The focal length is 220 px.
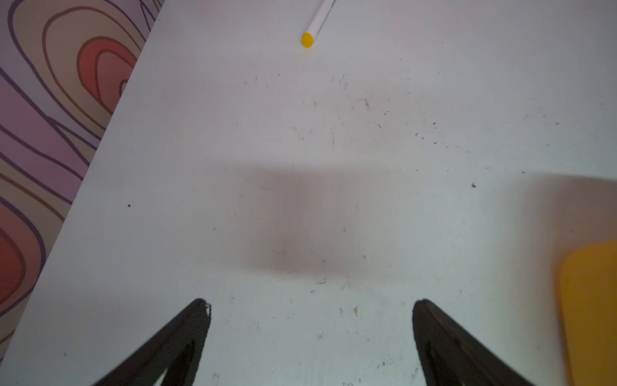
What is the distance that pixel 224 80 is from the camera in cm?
26.9

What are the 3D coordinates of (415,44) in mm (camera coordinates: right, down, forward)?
(133, -170, 267)

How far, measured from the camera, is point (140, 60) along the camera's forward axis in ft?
0.957

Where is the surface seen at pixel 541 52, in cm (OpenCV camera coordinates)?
(27.2, -15.1, 25.1)

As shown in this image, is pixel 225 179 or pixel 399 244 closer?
pixel 399 244

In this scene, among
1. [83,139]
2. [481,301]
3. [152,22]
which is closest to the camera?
[481,301]

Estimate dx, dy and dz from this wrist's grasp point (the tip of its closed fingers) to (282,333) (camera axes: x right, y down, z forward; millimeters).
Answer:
(-21, 61, 84)

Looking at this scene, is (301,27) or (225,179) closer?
(225,179)

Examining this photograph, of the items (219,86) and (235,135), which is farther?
(219,86)

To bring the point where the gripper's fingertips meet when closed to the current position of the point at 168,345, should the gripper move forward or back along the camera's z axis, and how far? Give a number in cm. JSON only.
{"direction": "back", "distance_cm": 2.5}

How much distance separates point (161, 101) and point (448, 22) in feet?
1.226

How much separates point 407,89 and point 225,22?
0.262 meters

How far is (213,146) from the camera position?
0.241 m

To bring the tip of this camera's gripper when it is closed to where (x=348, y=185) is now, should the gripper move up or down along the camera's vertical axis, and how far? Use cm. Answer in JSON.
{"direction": "up", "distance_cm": 5.5}

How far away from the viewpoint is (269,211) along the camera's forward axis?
21.3 centimetres

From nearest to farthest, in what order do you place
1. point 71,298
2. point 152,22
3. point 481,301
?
point 481,301
point 71,298
point 152,22

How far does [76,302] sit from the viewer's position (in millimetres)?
198

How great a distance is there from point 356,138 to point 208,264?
0.188m

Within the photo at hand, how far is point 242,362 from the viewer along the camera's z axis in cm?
17.5

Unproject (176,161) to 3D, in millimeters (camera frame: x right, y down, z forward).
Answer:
(-145, -30, 238)

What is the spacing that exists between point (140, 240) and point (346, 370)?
0.219 metres

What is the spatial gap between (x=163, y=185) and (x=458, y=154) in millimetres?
309

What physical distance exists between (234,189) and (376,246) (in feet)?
0.488

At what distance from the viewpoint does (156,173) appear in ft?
0.771

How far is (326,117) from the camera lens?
0.242 metres

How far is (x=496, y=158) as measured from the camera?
214 mm

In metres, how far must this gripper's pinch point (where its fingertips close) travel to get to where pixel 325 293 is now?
0.099
